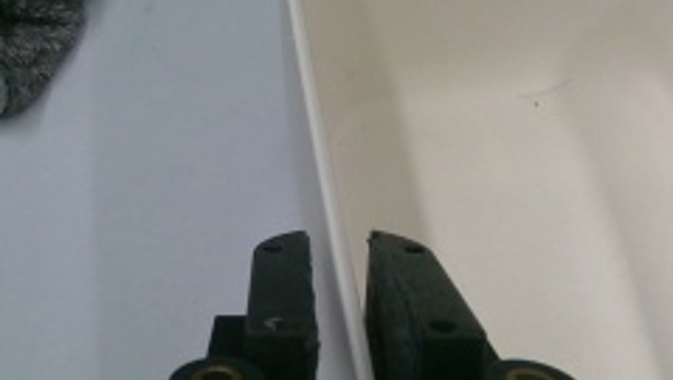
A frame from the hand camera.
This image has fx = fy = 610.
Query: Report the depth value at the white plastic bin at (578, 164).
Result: Roughly 25.4cm from the viewpoint.
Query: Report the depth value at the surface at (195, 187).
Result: Roughly 24.3cm from the viewpoint.
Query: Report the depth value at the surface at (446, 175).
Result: Roughly 24.8cm from the viewpoint.
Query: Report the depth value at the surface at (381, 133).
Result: Roughly 25.2cm from the viewpoint.
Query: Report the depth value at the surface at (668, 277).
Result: Roughly 23.8cm from the viewpoint.
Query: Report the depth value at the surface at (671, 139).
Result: Roughly 25.8cm from the viewpoint.
